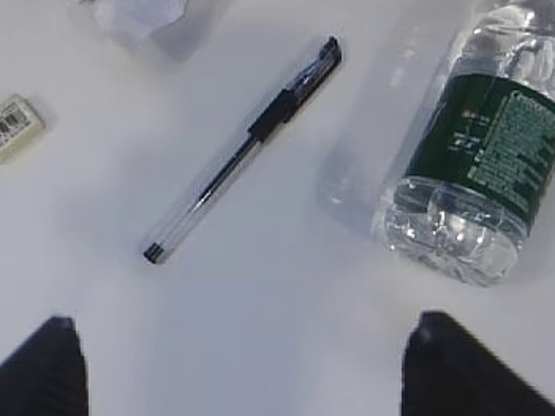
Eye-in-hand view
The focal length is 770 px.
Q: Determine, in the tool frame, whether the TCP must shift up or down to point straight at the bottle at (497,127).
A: down
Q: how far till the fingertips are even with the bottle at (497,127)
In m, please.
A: 0.210 metres
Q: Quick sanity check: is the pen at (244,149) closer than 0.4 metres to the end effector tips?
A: yes
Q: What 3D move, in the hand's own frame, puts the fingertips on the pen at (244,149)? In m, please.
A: right 0.008 metres, then down 0.080 metres, then forward 0.267 metres
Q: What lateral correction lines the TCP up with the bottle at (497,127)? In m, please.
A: right 0.115 metres
